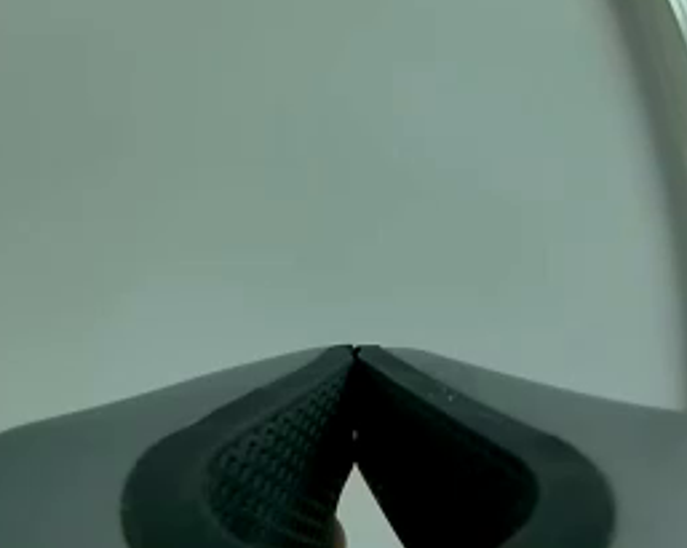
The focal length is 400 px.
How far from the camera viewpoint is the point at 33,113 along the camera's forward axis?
259mm

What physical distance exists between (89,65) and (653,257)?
495mm

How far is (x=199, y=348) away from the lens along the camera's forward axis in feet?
0.890

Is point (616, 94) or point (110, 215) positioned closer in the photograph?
point (110, 215)

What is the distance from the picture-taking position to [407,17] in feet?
0.920

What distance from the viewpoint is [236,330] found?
27.3 cm

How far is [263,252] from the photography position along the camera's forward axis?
0.897ft

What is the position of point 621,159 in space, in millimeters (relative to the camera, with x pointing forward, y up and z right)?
(296, 86, 240)

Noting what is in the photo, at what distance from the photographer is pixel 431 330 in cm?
28.2

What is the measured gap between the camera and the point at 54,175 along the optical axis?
26.2cm

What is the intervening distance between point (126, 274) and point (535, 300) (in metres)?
0.291

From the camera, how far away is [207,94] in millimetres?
269

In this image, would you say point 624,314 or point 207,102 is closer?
point 207,102

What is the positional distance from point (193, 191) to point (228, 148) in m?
0.039

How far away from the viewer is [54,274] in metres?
0.263

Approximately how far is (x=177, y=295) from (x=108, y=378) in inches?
3.09

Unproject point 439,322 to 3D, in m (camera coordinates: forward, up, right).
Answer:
(0.282, -0.035, 0.066)

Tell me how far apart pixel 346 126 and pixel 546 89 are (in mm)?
177

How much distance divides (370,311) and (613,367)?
0.658ft

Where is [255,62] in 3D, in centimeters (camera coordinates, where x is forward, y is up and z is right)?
(27.1, 15.7, -6.9)
